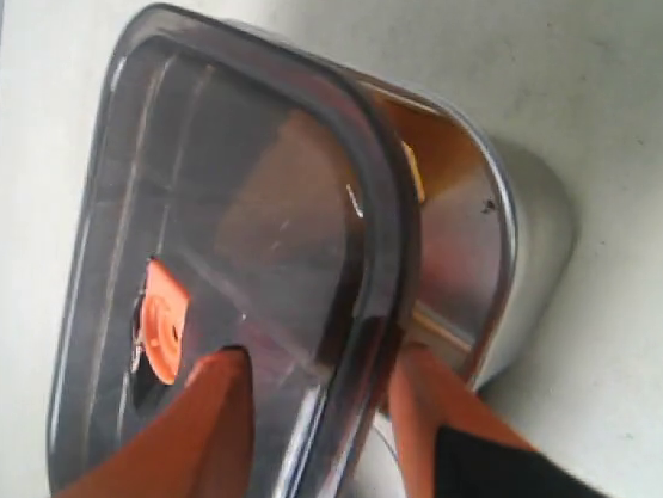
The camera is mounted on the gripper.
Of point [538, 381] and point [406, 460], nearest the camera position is point [406, 460].
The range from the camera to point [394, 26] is eight inches.
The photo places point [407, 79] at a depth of eight inches.
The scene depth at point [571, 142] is seven inches.
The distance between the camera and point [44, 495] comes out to eighteen inches.
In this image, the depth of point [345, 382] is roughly four inches.
